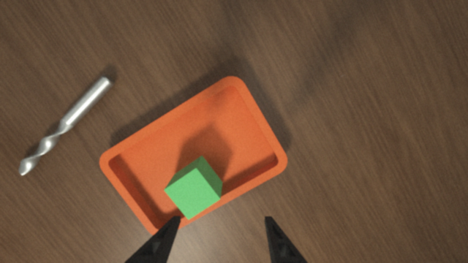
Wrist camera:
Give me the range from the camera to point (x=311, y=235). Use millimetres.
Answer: 224 mm.
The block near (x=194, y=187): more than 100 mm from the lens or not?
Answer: Yep.
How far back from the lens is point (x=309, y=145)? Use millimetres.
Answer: 206 mm.
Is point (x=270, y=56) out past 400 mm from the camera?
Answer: Nope.
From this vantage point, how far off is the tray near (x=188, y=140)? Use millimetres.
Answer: 202 mm.
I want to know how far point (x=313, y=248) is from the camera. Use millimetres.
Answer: 228 mm.
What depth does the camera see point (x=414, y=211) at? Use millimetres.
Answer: 219 mm.
